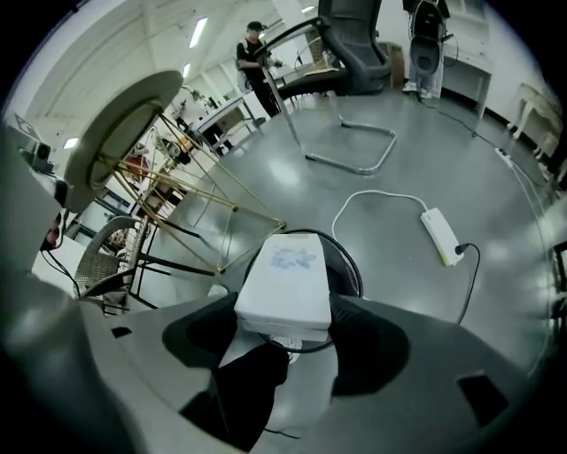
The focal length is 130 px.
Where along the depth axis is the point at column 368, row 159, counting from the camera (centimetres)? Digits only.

61.8

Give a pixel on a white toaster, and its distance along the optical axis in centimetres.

not in frame

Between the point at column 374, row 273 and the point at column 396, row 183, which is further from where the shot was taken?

point at column 396, row 183

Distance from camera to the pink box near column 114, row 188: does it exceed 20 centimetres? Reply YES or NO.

no pink box in view

